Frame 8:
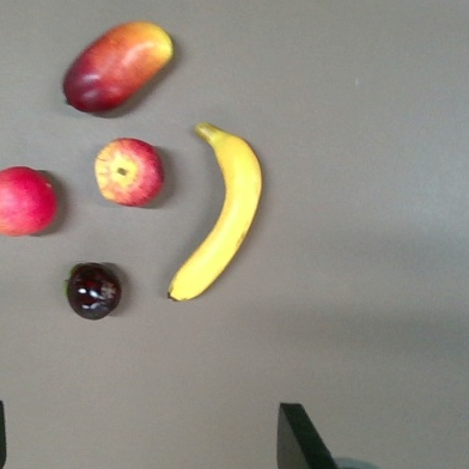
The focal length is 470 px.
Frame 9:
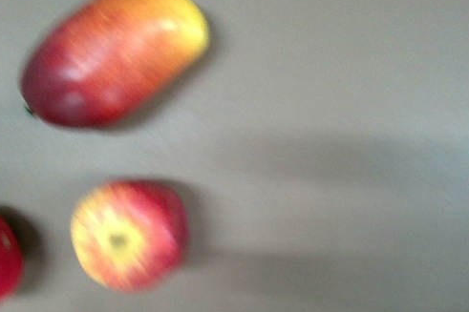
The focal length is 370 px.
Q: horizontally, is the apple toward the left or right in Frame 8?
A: Left
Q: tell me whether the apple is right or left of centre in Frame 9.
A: Left
